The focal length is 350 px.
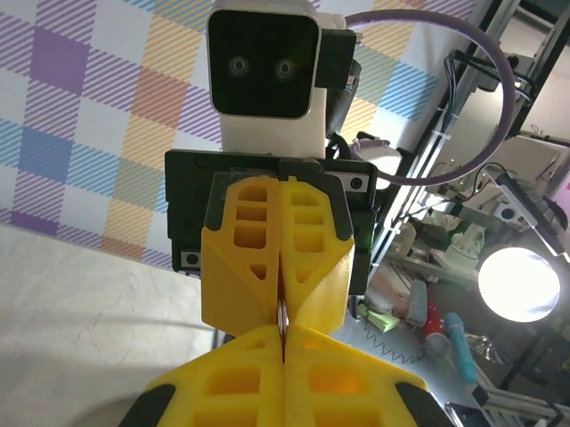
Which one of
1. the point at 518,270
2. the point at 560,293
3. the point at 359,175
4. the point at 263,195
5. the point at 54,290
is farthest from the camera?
the point at 518,270

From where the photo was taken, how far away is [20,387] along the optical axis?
382 millimetres

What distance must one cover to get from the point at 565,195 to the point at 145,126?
4.697 m

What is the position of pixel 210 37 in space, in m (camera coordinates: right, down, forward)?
(-0.026, -0.065, 0.128)

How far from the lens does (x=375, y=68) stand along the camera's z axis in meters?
0.652

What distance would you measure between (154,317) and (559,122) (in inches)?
198.75

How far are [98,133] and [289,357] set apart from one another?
703 mm

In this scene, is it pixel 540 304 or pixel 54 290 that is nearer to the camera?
pixel 54 290

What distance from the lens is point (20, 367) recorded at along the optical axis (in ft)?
1.312

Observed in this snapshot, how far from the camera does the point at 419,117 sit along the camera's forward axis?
0.691 m

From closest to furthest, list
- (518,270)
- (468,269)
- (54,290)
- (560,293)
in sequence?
(54,290), (560,293), (518,270), (468,269)

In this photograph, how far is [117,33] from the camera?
59.8 centimetres

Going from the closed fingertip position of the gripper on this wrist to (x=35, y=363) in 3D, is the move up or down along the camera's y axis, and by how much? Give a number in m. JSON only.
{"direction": "down", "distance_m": 0.142}

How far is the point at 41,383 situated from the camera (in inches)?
15.48

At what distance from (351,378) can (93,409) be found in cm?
43.1

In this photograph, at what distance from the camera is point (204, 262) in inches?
4.28

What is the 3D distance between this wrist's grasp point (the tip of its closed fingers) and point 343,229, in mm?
43

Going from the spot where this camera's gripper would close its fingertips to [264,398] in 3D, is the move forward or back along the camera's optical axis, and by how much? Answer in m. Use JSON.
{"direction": "back", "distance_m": 0.032}

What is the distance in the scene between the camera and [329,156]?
0.262 meters

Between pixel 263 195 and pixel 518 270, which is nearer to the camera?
pixel 263 195

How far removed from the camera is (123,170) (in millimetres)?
686

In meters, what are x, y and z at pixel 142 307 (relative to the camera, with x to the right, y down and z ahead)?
(-0.223, 0.150, 0.562)

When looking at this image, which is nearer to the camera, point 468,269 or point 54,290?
point 54,290

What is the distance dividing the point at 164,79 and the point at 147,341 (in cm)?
44.8

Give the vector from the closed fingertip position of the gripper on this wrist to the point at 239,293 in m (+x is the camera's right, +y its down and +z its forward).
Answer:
(-0.012, -0.013, 0.006)

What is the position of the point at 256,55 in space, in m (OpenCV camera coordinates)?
(-0.009, -0.061, 0.132)

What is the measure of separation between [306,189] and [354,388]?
0.255 feet
